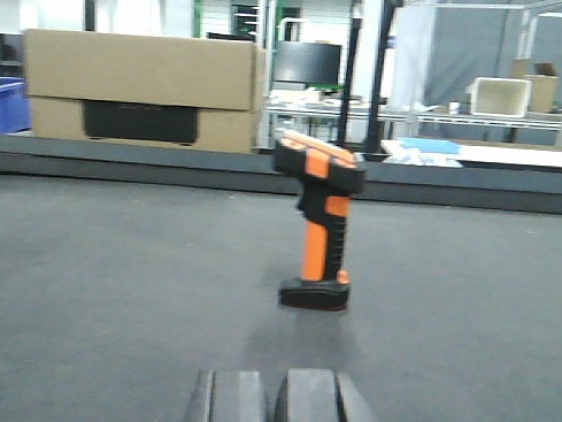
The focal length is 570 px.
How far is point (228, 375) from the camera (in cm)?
11.2
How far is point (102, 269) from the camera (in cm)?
68.7
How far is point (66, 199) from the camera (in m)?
1.014
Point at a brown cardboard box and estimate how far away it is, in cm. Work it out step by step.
Location: (197, 77)
Endpoints: (27, 83), (261, 98)
Size in pixels = √((261 − 27)² + (98 − 83)²) = 234 px
True size ≈ 48.0 cm
Depth = focal length × true size ÷ size in pixels = 570 × 48.0 ÷ 234 = 116.9 cm
